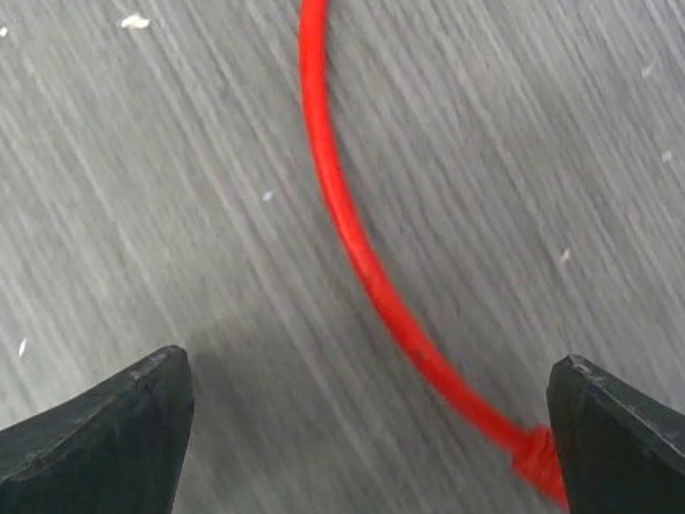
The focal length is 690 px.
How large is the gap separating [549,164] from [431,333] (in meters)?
0.048

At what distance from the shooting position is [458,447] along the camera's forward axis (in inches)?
6.10

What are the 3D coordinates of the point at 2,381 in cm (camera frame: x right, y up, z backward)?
(-7.3, -2.7, -15.1)

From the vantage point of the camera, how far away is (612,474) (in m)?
0.105

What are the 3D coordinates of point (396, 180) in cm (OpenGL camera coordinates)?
(1.2, 1.7, -15.7)

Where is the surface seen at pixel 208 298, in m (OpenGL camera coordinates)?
(-0.029, -0.009, -0.154)

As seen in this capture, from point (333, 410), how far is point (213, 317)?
3.4 centimetres

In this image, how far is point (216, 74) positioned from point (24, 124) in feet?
0.140

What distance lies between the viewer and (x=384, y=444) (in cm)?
15.4

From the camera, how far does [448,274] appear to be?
6.17 inches

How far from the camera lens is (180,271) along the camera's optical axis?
154 mm

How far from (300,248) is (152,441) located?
0.052 metres

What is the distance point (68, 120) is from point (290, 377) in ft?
0.242

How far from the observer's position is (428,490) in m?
0.154

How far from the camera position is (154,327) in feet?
0.503

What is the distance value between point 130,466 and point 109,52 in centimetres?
9.1

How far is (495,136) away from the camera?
0.159 metres

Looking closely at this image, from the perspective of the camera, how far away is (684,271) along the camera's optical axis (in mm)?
159
